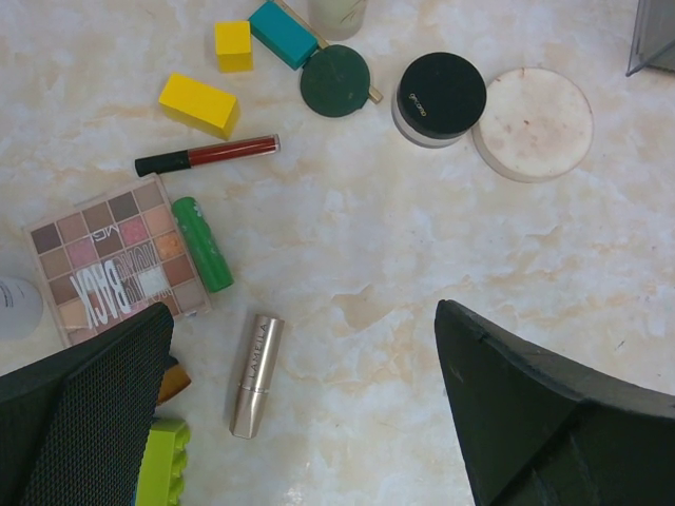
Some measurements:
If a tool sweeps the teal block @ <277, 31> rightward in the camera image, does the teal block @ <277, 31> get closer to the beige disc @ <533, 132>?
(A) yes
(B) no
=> A
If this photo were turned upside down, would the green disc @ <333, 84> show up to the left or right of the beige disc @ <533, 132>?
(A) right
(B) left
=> A
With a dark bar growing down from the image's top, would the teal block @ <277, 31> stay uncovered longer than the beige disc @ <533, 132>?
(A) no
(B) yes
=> A
